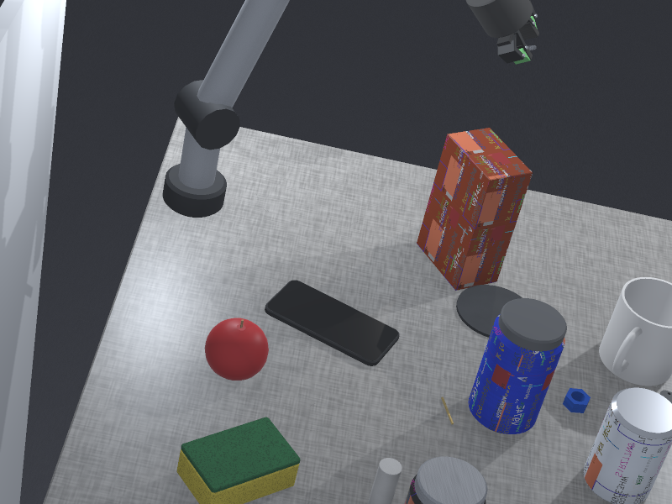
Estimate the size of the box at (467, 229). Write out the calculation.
Real size ~ 19.2 cm
Endpoints: (452, 285), (495, 133)
Size in the image = sqrt((495 - 452)**2 + (285 - 133)**2) = 158 px
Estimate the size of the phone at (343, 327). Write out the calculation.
Real size ~ 14.9 cm
Endpoints: (275, 294), (388, 350)
Size in the image = sqrt((388 - 275)**2 + (350 - 294)**2) = 126 px
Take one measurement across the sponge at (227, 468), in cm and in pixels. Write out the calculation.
Real size ~ 11.2 cm
Endpoints: (184, 482), (291, 448)
Size in the image = sqrt((291 - 184)**2 + (482 - 448)**2) = 112 px
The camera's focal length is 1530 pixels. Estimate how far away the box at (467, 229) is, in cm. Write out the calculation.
Distance from the camera = focal length * real size / size in the image = 1530 * 19.2 / 158 = 185.9 cm
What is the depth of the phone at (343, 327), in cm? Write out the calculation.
Distance from the camera = focal length * real size / size in the image = 1530 * 14.9 / 126 = 180.9 cm
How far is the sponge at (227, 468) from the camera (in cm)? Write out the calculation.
Distance from the camera = focal length * real size / size in the image = 1530 * 11.2 / 112 = 153.0 cm
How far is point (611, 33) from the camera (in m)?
4.37
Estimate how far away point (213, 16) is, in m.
4.01
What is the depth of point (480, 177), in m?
1.77
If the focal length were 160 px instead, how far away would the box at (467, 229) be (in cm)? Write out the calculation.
Distance from the camera = focal length * real size / size in the image = 160 * 19.2 / 158 = 19.4 cm
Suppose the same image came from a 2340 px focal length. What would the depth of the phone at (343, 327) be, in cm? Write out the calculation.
Distance from the camera = focal length * real size / size in the image = 2340 * 14.9 / 126 = 276.7 cm
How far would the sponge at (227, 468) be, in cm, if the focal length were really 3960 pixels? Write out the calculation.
Distance from the camera = focal length * real size / size in the image = 3960 * 11.2 / 112 = 396.0 cm
